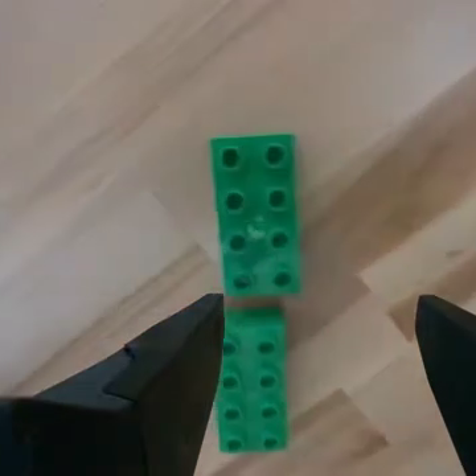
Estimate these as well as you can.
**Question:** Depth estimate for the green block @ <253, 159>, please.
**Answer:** 0.161 m

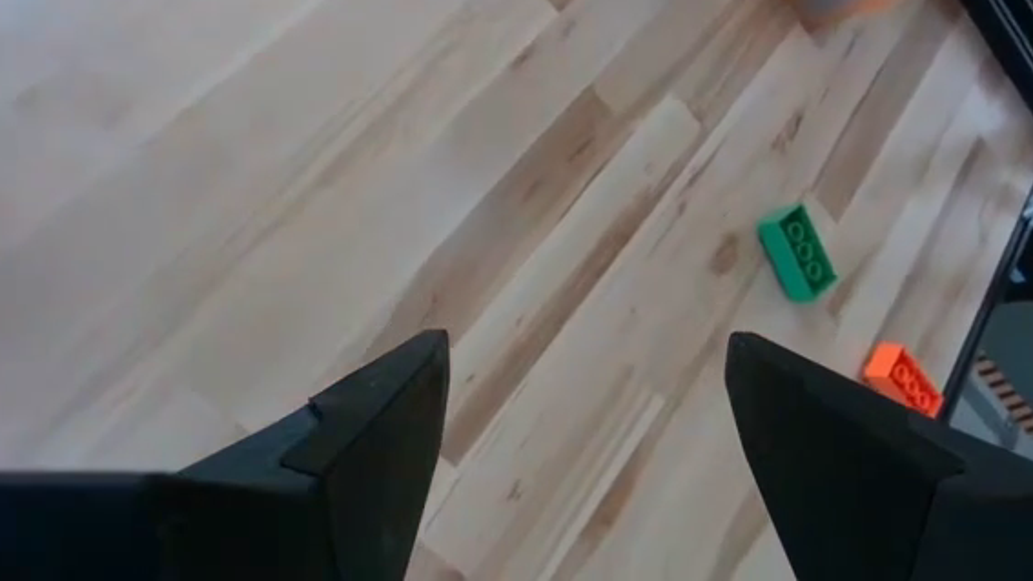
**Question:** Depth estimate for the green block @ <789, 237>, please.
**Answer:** 0.418 m

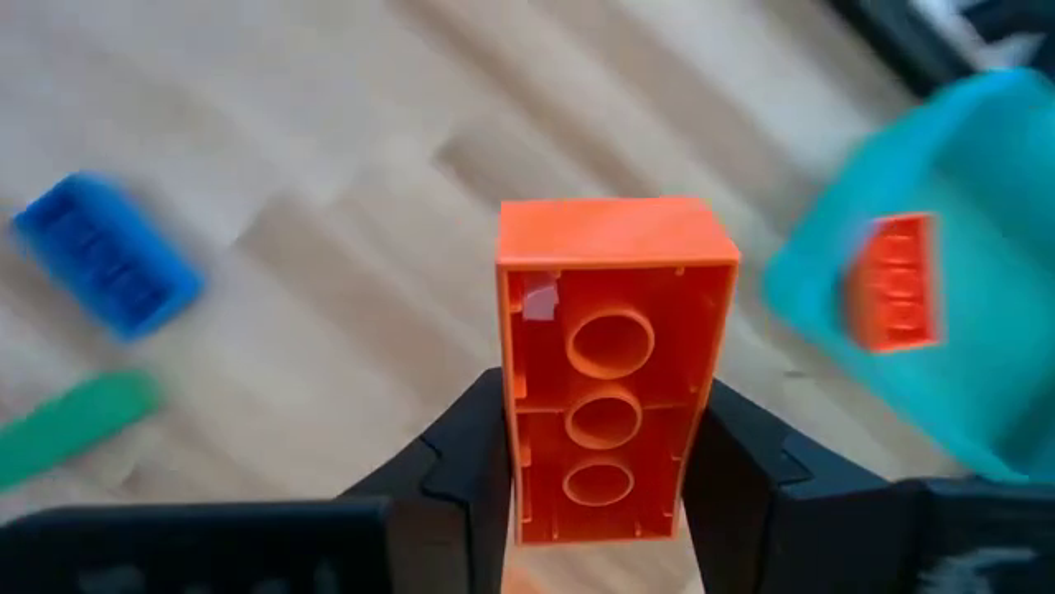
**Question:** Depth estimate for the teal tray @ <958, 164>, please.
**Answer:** 0.267 m

